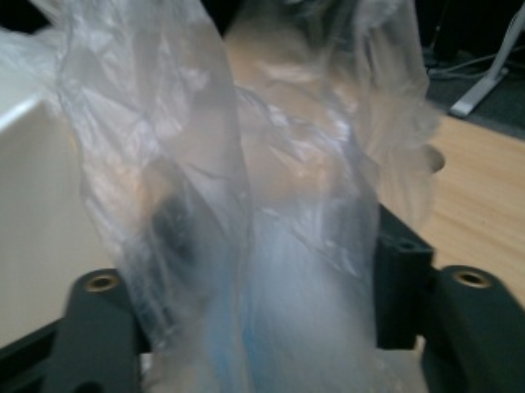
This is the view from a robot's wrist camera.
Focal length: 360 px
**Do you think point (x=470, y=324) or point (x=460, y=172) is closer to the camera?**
Point (x=470, y=324)

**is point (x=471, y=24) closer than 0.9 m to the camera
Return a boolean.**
False

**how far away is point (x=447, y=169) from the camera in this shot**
0.339 m

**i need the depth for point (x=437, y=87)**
1.731 m

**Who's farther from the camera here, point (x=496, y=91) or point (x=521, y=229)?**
Point (x=496, y=91)

